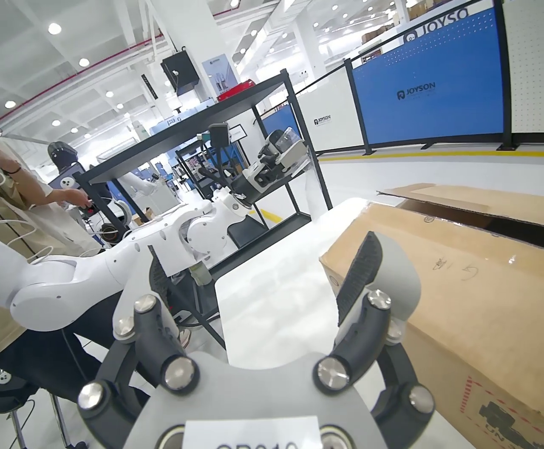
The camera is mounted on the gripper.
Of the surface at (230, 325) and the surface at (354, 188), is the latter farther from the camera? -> yes
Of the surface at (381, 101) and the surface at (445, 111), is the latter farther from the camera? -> no
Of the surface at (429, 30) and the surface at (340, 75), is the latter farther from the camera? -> yes
